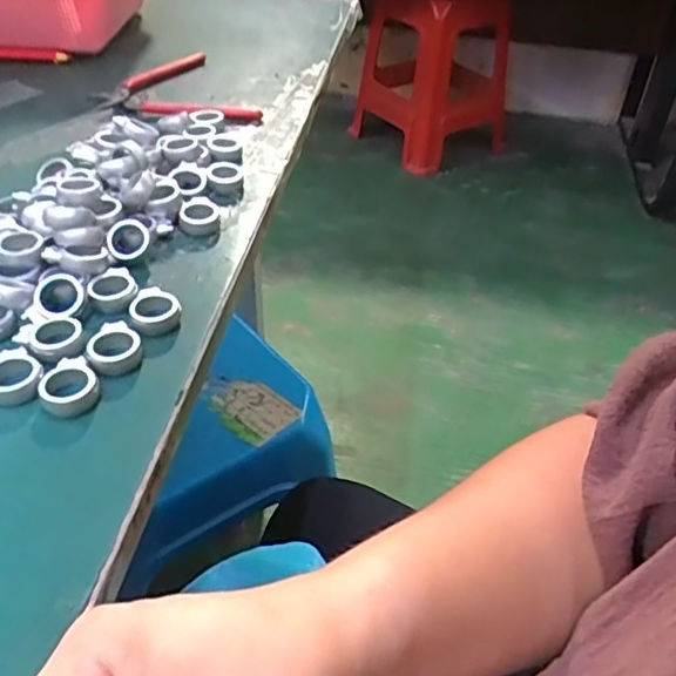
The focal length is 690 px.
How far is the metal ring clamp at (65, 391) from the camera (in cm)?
32.5
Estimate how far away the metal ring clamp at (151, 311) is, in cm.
36.7
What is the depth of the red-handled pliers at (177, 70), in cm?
59.2
